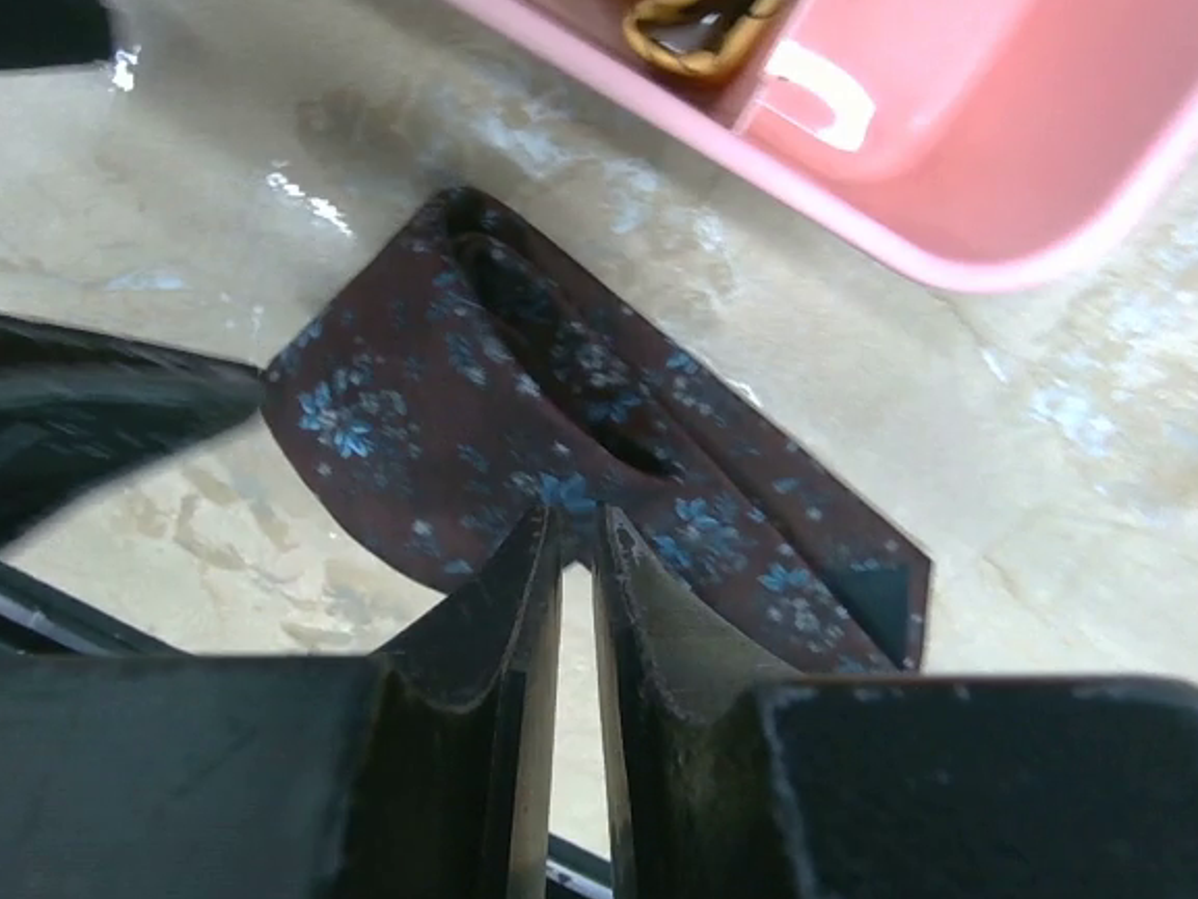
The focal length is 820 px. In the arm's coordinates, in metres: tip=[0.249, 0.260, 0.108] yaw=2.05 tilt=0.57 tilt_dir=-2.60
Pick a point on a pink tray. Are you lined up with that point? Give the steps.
Pink tray: at (987, 84)
Spot straight below the gripper: (582, 444)
Gap right in the picture ≈ 0.097 m
Gap up in the picture ≈ 0.081 m
Picture right, in the arm's axes = (cos(yaw), sin(yaw)) = (cos(2.05), sin(2.05)) = (-0.461, 0.887)
Picture up, in the arm's axes = (-sin(yaw), cos(yaw)) = (-0.887, -0.461)
Move = gap right · picture right + gap up · picture up = 0.097 · (-0.461, 0.887) + 0.081 · (-0.887, -0.461) = (-0.117, 0.049) m
New position = tip + move = (0.249, 0.260) + (-0.117, 0.049) = (0.132, 0.309) m
Length of the move = √((-0.117)² + 0.049²) = 0.127 m
Lined up (within 0.02 m)? 0.127 ≥ 0.02, so no
